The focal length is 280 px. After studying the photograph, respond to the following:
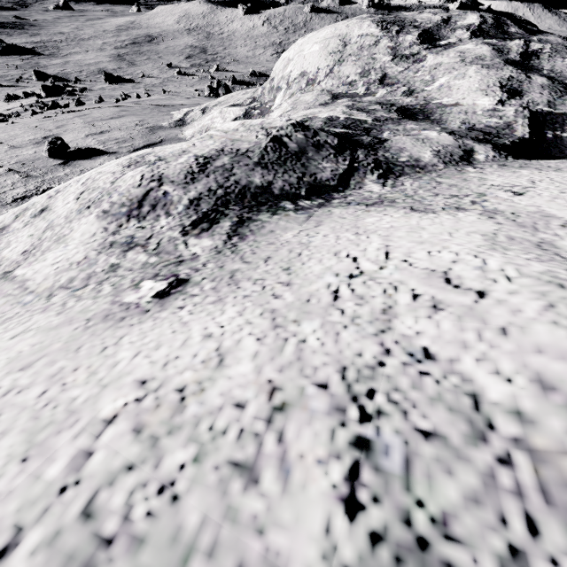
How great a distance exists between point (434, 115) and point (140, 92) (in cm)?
3754

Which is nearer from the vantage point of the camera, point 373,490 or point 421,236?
point 373,490

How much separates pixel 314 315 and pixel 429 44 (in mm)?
4772

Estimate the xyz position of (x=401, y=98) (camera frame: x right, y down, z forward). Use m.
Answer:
(1.36, -2.13, 3.27)

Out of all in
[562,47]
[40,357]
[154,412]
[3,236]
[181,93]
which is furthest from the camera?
[181,93]

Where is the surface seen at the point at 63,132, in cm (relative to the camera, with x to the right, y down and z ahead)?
(-492, -337, 633)

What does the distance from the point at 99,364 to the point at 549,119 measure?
12.6 ft

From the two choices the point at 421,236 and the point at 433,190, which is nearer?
the point at 421,236

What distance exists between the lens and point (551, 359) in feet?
1.88

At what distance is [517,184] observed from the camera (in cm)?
156

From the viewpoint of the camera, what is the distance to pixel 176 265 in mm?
1255

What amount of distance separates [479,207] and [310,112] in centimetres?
252

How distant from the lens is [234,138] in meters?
2.20

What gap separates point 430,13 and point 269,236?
559 centimetres

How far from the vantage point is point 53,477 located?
0.52 meters

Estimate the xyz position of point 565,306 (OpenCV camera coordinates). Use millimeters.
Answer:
(653, 54, 656)

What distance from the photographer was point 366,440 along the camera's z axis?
519 mm

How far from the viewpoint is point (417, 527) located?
0.42m

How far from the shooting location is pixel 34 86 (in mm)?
37750

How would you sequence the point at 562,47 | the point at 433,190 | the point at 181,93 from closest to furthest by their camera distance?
1. the point at 433,190
2. the point at 562,47
3. the point at 181,93

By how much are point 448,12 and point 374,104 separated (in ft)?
9.63

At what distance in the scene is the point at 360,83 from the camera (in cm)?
373
